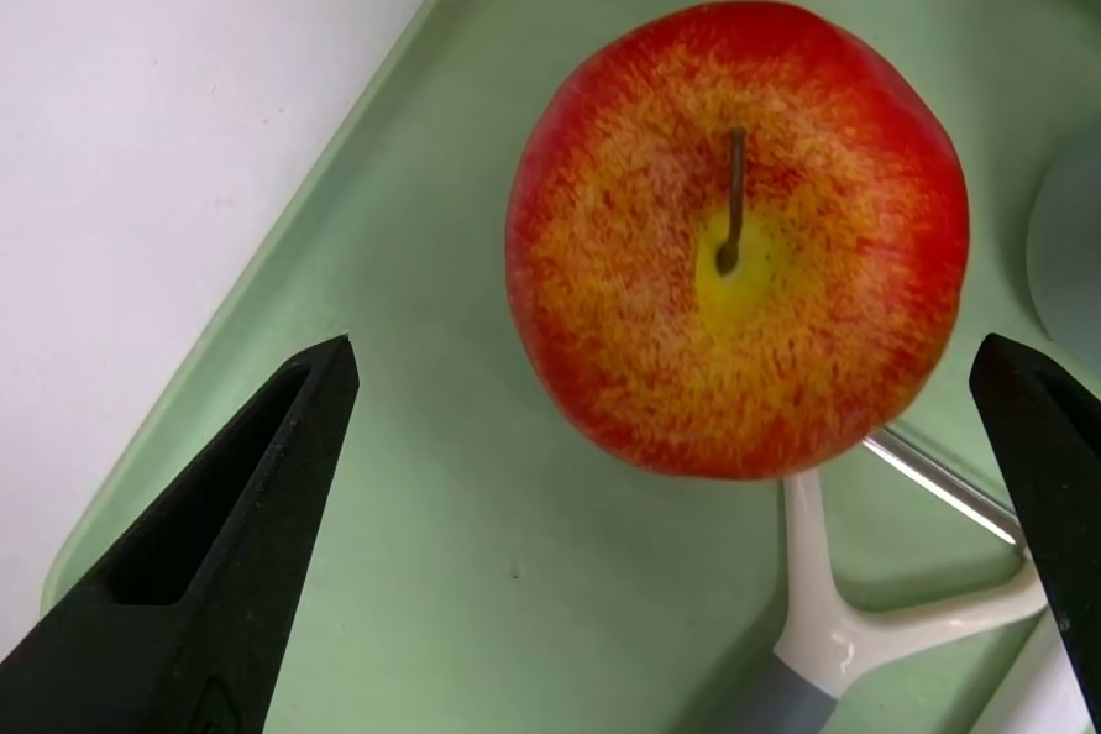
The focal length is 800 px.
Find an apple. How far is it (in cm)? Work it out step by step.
Location: (737, 234)
Edges: (737, 1), (737, 478)
Span in pixels = 478 − 1 = 477 px
Actual span ≈ 7.3 cm
Depth = focal length × actual span ÷ span in pixels = 800 × 7.3 ÷ 477 = 12.2 cm
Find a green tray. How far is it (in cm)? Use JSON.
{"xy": [539, 617], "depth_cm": 19.0}
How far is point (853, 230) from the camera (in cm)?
11.7
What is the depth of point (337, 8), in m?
0.19
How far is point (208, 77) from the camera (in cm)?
19.4
